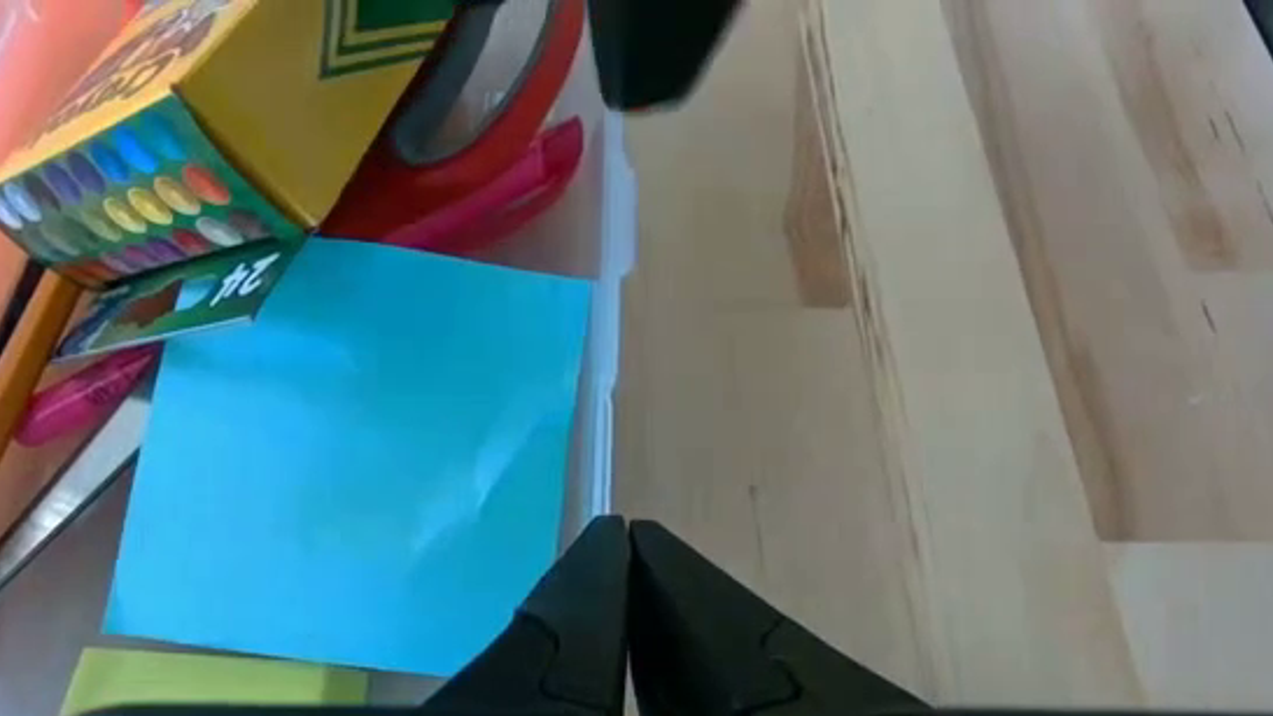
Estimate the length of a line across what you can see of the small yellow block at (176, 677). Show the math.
True span ≈ 4.8 cm
Opposite edges: (71, 682), (346, 669)
Span in pixels = sqrt((346 - 71)^2 + (682 - 669)^2) = 275 px
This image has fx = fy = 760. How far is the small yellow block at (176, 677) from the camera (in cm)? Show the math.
Distance = focal length * true span / span in pixels = 760 * 4.8 / 275 = 13.3 cm
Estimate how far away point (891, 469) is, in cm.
16.4
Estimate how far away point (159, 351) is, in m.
0.13
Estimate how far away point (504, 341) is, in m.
0.14
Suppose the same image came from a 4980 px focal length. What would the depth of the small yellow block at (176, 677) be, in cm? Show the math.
Distance = focal length * true span / span in pixels = 4980 * 4.8 / 275 = 86.9 cm
